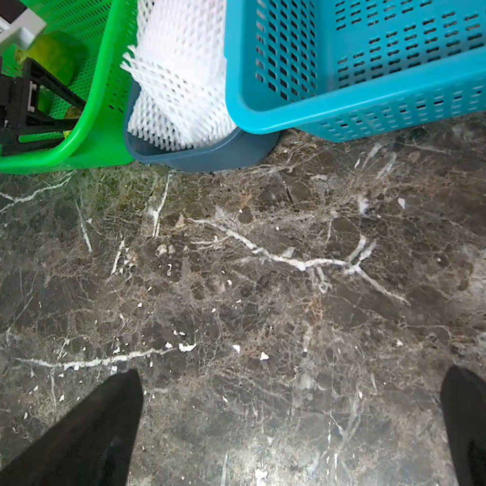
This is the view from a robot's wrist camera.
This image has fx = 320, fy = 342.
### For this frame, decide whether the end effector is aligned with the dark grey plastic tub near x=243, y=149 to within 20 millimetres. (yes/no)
No.

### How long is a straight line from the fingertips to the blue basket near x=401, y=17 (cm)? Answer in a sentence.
The distance from the fingertips to the blue basket near x=401, y=17 is 30.1 centimetres.

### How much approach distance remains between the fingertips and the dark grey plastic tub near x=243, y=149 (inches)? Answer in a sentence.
The remaining forward travel before the fingers are even with the dark grey plastic tub near x=243, y=149 is 8.6 inches.

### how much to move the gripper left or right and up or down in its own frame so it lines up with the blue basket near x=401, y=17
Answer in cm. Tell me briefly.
It's 10.0 centimetres right and 9.8 centimetres up.

